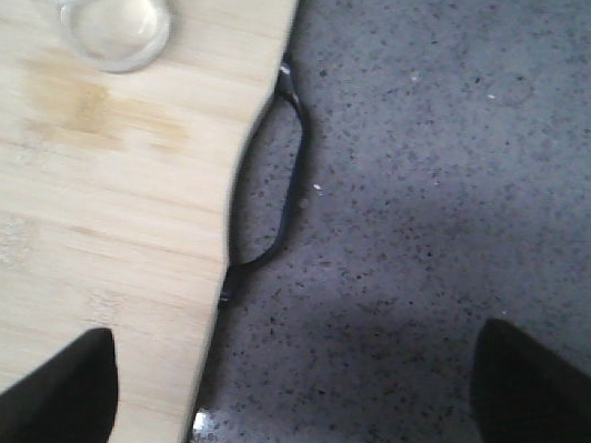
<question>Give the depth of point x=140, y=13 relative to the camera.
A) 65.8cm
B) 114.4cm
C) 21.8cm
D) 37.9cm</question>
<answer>C</answer>
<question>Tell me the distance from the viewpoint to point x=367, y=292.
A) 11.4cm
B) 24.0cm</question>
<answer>B</answer>
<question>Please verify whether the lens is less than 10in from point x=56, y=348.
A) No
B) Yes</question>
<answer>B</answer>
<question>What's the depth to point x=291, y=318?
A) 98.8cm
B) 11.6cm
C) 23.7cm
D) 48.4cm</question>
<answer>C</answer>
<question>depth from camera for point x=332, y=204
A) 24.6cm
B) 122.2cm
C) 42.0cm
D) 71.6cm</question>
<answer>A</answer>
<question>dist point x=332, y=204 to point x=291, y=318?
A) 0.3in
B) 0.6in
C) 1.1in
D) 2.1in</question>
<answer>D</answer>
